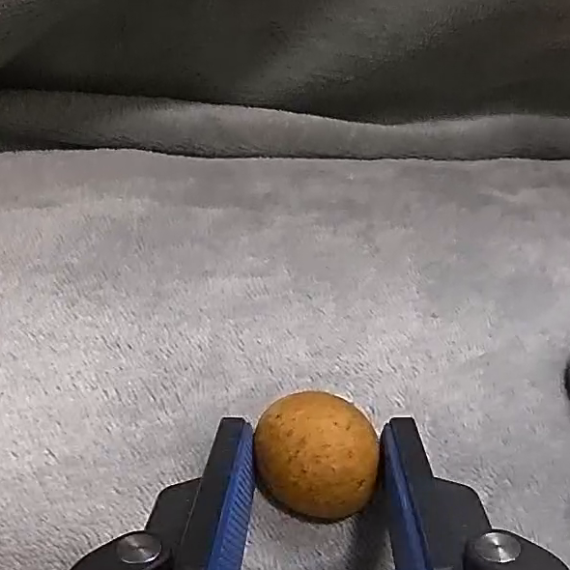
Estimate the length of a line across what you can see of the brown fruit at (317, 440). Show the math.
Real span ≈ 2.7 cm
Endpoints: (317, 390), (317, 522)
Apparent span = 522 - 390 = 132 px
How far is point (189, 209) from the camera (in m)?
0.166
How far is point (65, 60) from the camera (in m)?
0.160
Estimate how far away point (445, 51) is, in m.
0.191
